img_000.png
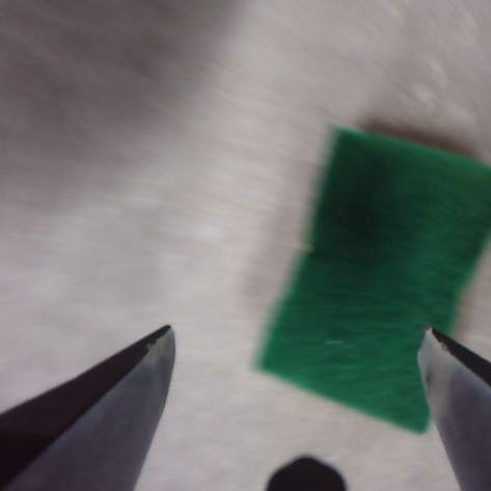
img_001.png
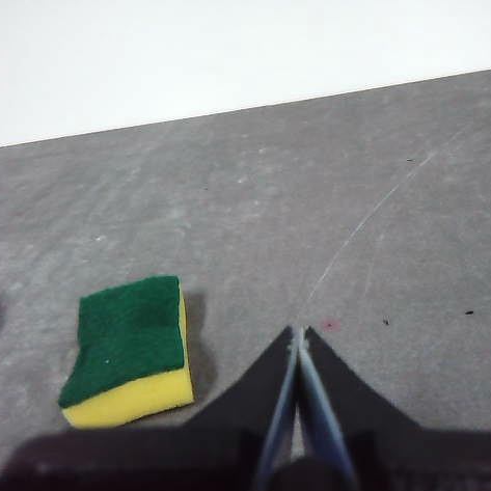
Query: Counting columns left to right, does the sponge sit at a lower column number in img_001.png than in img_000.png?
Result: yes
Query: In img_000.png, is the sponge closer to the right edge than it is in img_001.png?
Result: yes
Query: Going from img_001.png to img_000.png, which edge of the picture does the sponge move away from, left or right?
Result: left
